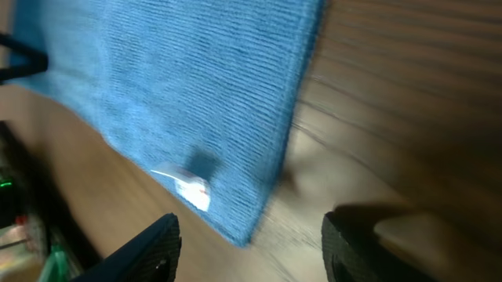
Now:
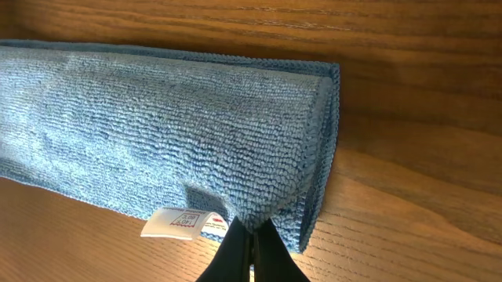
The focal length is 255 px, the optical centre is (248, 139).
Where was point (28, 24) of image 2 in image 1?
out of view
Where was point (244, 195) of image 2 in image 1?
moved
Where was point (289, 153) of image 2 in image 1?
moved
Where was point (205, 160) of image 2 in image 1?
moved
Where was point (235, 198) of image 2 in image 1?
moved
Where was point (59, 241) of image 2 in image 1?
out of view
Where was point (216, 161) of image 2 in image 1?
moved
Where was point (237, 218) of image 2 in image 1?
on the gripper
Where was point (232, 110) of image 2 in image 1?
moved
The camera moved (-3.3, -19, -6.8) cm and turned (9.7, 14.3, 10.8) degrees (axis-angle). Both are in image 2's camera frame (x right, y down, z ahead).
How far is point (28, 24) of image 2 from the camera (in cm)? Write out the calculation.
Same point in image 1: out of view, so can't triangulate
Estimated depth ≈ 20.7 cm
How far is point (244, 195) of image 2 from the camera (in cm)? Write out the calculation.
Same point in image 1: it moved, so can't triangulate
Estimated depth ≈ 8.8 cm
